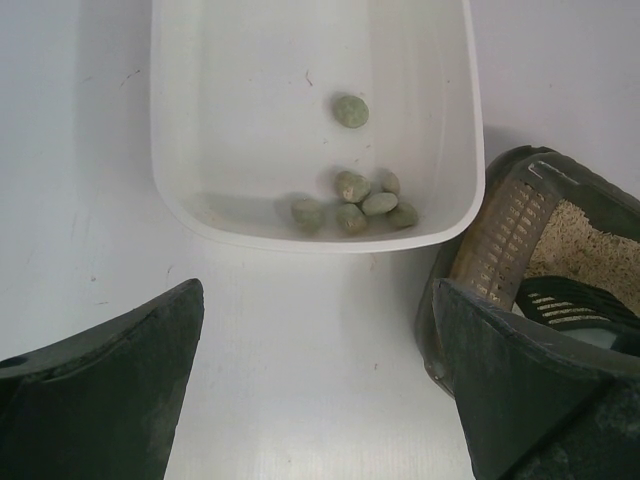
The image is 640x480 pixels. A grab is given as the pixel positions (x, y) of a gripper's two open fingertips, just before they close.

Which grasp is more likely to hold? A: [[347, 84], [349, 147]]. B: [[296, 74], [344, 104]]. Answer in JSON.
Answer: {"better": "A", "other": "finger_hits_object"}

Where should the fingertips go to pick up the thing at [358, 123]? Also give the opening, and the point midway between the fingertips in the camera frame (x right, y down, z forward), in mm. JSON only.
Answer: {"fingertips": [[325, 99], [372, 131]], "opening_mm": 57, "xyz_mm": [27, -129, 401]}

